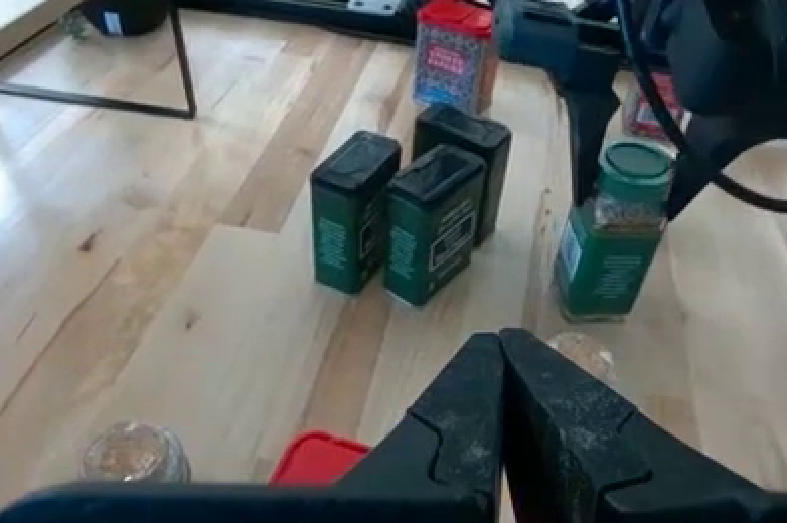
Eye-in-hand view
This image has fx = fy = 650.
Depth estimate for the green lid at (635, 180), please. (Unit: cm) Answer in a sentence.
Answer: The distance from the camera to the green lid at (635, 180) is 33.4 cm.
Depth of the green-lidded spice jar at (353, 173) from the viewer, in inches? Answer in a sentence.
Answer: Seen from the camera, the green-lidded spice jar at (353, 173) lies at a depth of 14.2 in.
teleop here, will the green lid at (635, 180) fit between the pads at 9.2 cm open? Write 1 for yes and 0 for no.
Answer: 1
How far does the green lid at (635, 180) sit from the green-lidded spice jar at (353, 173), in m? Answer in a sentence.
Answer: The Euclidean distance from the green-lidded spice jar at (353, 173) to the green lid at (635, 180) measures 0.150 m.
